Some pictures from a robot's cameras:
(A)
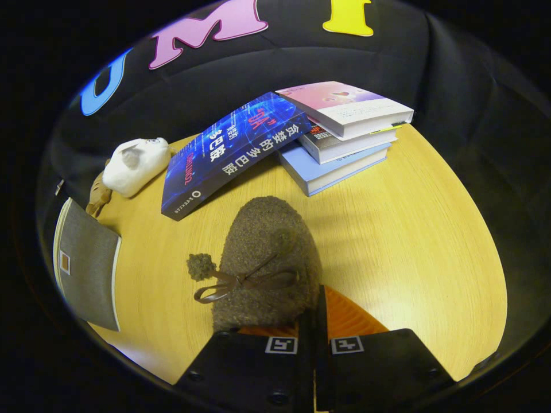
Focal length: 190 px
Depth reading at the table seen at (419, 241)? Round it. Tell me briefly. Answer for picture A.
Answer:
17 cm or so.
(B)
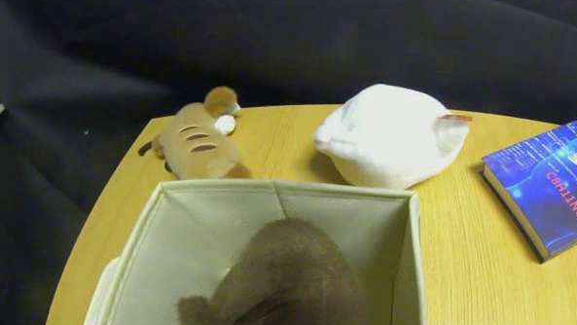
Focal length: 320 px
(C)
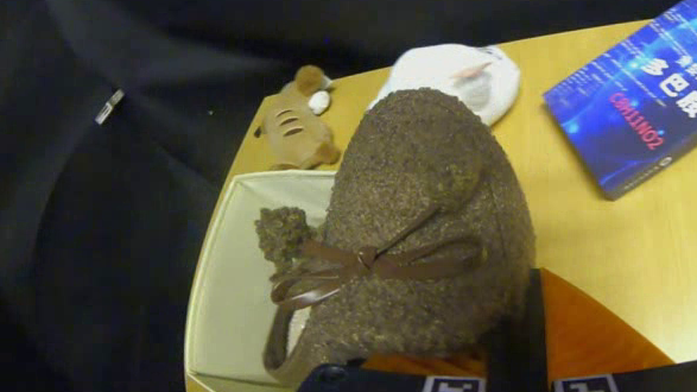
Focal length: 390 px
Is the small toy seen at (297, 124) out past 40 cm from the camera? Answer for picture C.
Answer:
Yes
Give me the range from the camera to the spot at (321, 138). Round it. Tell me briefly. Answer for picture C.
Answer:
Looks like 61 cm.
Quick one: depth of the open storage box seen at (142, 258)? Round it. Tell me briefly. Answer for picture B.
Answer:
21 cm, roughly.
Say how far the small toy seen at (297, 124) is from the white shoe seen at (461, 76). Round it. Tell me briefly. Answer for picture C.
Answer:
I get 32 cm.
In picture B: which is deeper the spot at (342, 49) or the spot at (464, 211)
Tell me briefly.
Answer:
The spot at (342, 49) is deeper.
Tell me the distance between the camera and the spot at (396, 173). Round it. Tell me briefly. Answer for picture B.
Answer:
Roughly 33 cm from the viewpoint.
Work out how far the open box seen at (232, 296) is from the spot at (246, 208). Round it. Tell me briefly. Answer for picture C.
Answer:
11 cm or so.
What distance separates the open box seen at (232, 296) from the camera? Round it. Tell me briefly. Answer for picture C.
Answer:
Maybe 42 cm.
